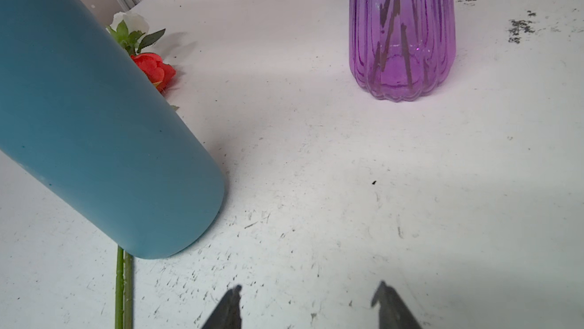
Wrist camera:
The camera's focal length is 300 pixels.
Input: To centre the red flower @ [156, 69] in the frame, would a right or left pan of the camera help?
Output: Left.
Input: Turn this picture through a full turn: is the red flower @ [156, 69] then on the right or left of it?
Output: Left.
